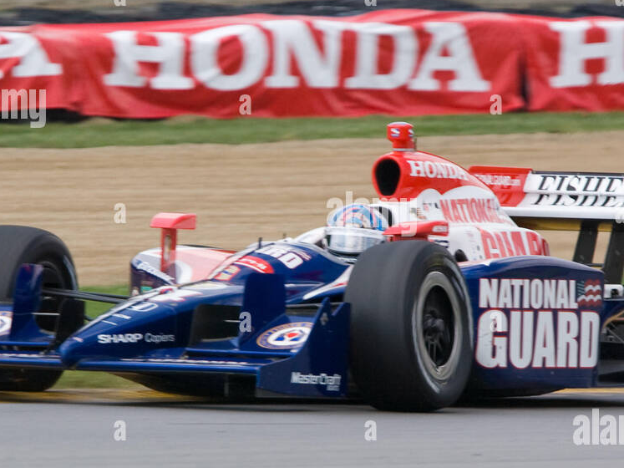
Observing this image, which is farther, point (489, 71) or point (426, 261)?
point (489, 71)

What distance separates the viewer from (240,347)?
7733 mm

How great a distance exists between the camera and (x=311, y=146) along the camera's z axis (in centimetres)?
1894

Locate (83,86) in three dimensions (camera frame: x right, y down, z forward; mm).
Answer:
(-2428, -1571, 18831)

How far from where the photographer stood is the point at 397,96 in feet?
65.0

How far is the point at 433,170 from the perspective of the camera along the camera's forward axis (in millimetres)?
9019

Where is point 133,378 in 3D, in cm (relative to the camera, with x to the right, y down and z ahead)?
(-81, 66, 796)

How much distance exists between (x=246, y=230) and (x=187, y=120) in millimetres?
3764

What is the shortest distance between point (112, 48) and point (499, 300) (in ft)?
35.8

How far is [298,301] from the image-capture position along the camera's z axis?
8.27 meters

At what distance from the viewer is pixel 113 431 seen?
23.1ft

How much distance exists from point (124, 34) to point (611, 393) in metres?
9.73

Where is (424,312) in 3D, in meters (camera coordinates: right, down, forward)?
(0.51, 0.35, 7.89)

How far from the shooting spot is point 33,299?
8.26 meters

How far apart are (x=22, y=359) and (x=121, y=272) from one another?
6204 millimetres

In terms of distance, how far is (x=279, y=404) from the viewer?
849 cm

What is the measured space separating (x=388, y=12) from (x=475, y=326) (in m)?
12.0

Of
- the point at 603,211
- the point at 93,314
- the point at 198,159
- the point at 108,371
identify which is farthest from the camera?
the point at 198,159

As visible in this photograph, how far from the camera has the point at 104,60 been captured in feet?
61.2

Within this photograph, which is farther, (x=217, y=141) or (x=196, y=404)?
(x=217, y=141)

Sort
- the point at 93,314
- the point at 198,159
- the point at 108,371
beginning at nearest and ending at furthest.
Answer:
1. the point at 108,371
2. the point at 93,314
3. the point at 198,159

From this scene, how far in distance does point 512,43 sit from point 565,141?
1330mm

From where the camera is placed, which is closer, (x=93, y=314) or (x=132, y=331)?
(x=132, y=331)
